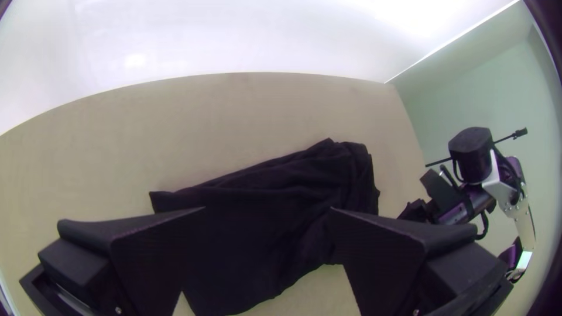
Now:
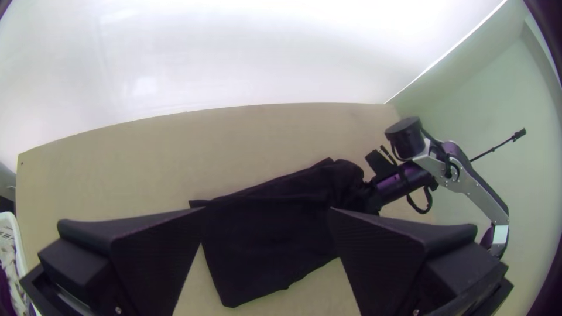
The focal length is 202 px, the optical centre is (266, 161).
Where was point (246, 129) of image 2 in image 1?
[226, 101]
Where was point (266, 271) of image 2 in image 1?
[249, 278]
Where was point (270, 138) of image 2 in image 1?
[256, 113]
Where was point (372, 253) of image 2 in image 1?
on the gripper
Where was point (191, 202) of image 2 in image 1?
[152, 193]
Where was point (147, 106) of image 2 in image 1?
[117, 79]
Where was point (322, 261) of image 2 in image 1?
[316, 264]
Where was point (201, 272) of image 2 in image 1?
hidden
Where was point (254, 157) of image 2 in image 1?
[236, 136]
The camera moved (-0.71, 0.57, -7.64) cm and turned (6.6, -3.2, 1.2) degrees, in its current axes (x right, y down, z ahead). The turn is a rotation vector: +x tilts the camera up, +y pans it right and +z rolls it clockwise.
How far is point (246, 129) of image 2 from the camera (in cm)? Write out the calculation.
Same point in image 1: (226, 101)
Lens distortion: small
Corrected for the turn = (226, 101) rotated by (-6.6, 3.2, -1.2) degrees = (238, 127)
Parallax in x = 238 − 246 = -8 px, too small to triangulate
Estimated depth ≈ 39.9 cm
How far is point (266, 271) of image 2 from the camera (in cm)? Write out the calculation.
Same point in image 1: (249, 278)
Lens distortion: too large to triangulate
Estimated depth ≈ 30.1 cm
